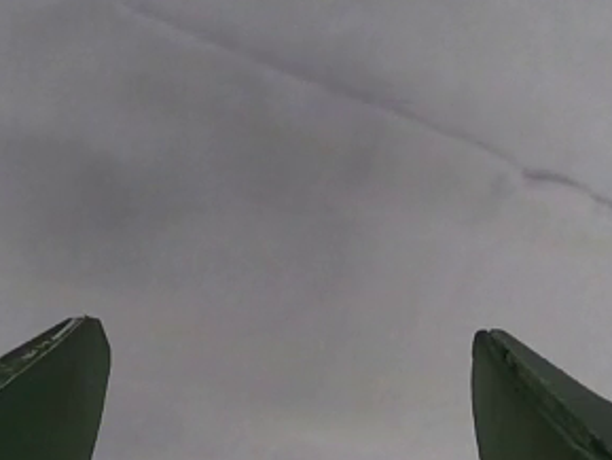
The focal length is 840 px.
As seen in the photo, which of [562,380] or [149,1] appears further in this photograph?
[149,1]

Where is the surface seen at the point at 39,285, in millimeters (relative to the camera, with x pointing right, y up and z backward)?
(-63, -13, -197)

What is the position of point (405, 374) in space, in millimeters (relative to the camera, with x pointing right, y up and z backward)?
(28, -40, -231)

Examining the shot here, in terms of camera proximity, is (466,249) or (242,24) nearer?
(242,24)

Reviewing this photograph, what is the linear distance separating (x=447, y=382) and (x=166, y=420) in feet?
0.260

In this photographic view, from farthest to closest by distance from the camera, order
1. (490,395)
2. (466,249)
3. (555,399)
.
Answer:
(466,249) → (490,395) → (555,399)

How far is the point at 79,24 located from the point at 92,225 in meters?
0.046

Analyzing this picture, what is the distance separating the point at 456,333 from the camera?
22.9 cm

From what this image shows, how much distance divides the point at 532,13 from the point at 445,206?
2.00 inches

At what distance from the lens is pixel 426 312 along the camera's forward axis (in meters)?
0.224

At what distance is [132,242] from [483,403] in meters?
0.096

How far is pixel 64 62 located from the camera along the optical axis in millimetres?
178

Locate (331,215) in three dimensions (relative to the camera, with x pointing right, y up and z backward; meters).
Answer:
(0.006, 0.004, -0.206)

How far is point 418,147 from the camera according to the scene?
0.204 metres

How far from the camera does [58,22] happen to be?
0.573 ft

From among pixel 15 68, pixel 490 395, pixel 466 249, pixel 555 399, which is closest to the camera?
pixel 555 399

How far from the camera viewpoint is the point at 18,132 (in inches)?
7.16

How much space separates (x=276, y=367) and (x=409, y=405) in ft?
0.140

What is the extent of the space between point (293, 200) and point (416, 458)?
0.093 m

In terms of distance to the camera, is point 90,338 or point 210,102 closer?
point 90,338

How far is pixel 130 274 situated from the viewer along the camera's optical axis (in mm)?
201

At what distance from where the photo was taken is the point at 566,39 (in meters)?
0.201

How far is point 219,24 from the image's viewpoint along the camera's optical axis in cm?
18.2
